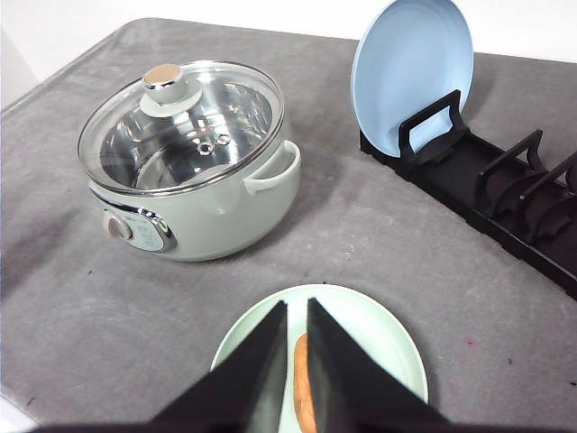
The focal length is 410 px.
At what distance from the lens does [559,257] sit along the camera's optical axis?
43.6 cm

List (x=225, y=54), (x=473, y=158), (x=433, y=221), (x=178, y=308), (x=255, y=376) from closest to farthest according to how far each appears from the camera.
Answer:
(x=255, y=376) < (x=178, y=308) < (x=433, y=221) < (x=473, y=158) < (x=225, y=54)

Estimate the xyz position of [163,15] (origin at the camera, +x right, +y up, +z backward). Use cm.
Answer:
(-32.5, 48.9, -100.5)

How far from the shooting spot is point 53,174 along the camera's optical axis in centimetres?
66.1

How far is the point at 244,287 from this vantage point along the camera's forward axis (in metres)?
0.47

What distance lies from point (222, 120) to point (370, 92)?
205mm

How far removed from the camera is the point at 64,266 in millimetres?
532

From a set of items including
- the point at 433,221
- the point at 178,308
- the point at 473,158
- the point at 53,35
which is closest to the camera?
the point at 178,308

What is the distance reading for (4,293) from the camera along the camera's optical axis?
1.696 feet

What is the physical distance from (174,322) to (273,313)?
1.248ft

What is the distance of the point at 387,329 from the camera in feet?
1.32

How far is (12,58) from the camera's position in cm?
140.0

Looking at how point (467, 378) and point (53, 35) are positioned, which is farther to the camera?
point (53, 35)

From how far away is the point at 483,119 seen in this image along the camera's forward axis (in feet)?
1.98

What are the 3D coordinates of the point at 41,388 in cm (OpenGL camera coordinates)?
(-26.8, -18.2, -42.9)

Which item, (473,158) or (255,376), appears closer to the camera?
(255,376)

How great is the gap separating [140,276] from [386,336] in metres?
0.30

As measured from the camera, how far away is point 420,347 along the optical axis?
15.85 inches

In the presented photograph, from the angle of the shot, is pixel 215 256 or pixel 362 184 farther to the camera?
pixel 362 184

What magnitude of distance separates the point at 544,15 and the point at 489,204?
386 mm

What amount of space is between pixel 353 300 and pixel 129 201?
0.25m

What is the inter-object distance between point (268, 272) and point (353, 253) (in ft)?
0.34

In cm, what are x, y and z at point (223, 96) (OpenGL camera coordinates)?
(-9.9, 15.9, -54.9)
